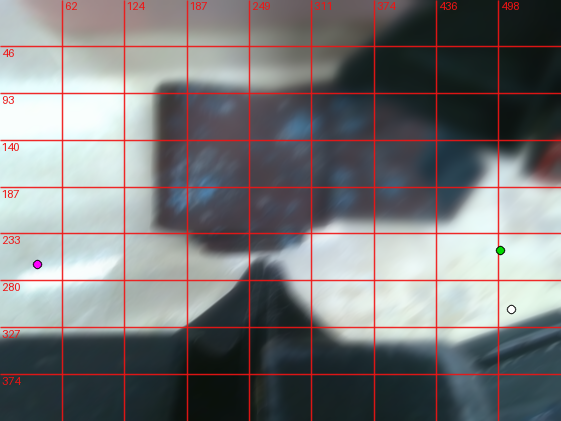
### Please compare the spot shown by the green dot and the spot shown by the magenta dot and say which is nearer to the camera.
The spot shown by the magenta dot

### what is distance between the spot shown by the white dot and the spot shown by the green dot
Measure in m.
0.055 meters

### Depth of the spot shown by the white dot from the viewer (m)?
0.287 meters

